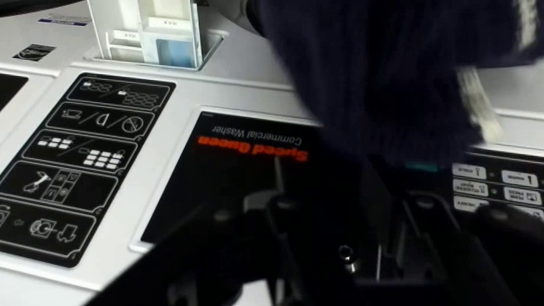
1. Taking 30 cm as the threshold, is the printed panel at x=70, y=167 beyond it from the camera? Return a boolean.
true
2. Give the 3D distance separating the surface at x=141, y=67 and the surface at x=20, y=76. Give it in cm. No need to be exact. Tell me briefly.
About 15 cm apart.
